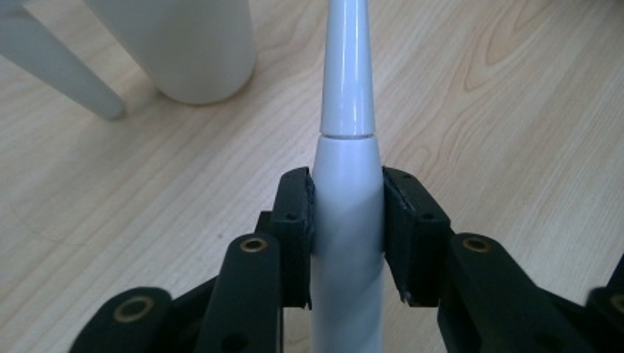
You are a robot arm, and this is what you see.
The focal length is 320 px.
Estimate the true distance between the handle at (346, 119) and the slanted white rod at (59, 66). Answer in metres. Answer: 0.146 m.
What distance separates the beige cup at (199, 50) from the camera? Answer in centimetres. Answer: 15.8 cm.
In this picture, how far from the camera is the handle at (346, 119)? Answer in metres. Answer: 0.089 m.
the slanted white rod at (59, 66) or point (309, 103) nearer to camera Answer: The slanted white rod at (59, 66).
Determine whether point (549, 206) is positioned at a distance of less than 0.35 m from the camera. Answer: Yes.
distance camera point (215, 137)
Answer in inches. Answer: 7.9 in.
